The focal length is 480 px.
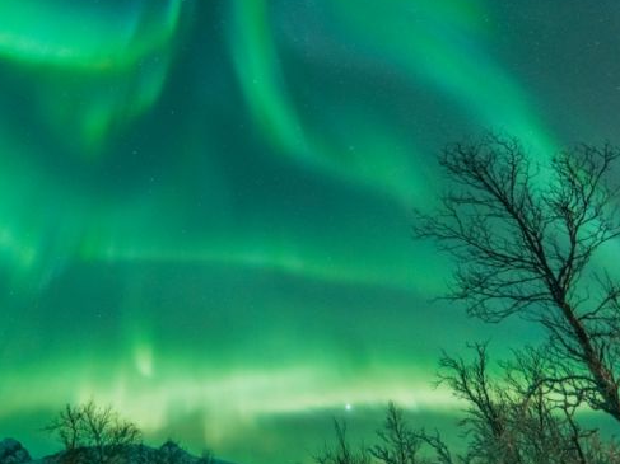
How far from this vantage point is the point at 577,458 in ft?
26.1

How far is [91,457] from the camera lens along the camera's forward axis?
109 feet

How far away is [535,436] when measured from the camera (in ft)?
26.9

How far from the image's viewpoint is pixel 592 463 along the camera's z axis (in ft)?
26.2

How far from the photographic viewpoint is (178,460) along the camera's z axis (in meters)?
52.5

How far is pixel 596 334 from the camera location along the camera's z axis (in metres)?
9.10

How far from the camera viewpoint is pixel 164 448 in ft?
180

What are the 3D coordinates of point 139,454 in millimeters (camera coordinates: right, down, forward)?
(-16738, 21485, 43999)

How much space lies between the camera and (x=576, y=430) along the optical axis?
26.8 ft

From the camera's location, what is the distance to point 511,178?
1045 centimetres
